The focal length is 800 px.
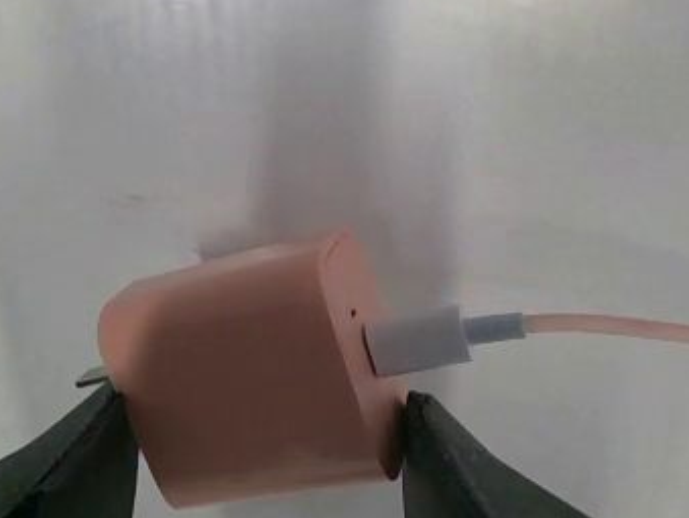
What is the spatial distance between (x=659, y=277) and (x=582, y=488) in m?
0.056

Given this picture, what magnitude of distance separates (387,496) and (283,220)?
75 mm

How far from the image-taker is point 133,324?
131mm

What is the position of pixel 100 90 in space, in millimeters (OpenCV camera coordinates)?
(-49, -34, 160)

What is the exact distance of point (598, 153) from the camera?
16.0cm

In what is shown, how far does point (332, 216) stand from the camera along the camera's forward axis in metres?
0.167

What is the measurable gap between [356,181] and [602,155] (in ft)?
0.160

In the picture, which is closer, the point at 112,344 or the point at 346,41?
the point at 112,344

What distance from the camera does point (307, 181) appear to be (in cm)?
16.5

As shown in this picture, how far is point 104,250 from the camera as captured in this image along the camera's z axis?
0.173 meters

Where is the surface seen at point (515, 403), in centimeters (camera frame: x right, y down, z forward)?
(3.9, 3.3, 18.2)

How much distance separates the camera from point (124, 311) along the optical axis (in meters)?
0.132

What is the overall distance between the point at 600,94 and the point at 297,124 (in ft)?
0.192

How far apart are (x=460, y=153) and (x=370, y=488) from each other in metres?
0.085

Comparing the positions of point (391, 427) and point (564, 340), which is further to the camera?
point (564, 340)

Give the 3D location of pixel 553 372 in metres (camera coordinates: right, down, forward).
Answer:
(0.047, 0.026, 0.179)

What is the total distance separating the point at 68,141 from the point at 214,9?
4.1 centimetres

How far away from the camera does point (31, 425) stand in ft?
0.626

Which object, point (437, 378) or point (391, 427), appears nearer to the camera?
point (391, 427)

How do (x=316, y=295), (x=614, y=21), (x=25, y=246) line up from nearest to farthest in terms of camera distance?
(x=316, y=295), (x=614, y=21), (x=25, y=246)

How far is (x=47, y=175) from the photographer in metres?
0.167

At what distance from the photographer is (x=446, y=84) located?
15.7 centimetres

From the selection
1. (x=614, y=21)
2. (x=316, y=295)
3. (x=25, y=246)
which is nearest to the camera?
(x=316, y=295)
